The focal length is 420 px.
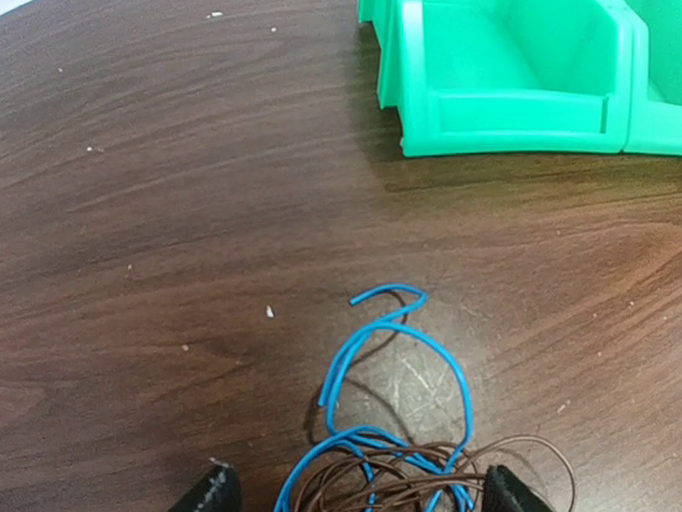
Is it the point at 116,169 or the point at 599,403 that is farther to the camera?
the point at 116,169

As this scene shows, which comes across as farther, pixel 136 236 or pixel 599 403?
pixel 136 236

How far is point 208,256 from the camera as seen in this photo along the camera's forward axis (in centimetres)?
18.0

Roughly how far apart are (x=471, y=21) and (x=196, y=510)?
320mm

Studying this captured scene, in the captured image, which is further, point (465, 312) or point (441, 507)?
point (465, 312)

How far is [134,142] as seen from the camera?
0.696 ft

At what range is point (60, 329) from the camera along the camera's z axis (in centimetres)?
16.3

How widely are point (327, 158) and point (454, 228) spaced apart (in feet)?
0.233

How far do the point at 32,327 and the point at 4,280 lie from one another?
0.039 m

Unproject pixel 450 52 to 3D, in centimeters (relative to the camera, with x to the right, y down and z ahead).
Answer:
(7.0, -13.3, 24.5)

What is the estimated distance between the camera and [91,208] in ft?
0.632

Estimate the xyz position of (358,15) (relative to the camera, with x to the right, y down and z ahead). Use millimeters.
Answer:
(11, -173, 267)

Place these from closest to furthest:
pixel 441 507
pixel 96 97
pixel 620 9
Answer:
pixel 441 507
pixel 620 9
pixel 96 97

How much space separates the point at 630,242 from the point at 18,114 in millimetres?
402

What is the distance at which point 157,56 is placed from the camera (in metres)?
0.249

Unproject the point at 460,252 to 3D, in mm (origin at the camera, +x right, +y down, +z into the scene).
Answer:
(53, -2, 182)

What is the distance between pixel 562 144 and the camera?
0.583 feet

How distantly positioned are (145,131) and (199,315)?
120 mm

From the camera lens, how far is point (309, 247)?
18.2cm

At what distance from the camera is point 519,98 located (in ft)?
0.550

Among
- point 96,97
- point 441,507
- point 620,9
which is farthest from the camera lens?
point 96,97

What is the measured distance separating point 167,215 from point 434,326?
13.3cm

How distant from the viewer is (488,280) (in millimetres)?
176
